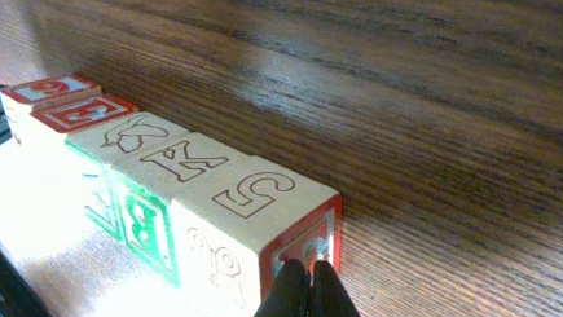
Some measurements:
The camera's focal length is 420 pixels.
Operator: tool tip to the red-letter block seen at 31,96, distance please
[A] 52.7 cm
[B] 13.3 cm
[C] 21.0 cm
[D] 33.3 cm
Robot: [B] 13.3 cm
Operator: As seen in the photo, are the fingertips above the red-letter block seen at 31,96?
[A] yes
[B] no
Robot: [B] no
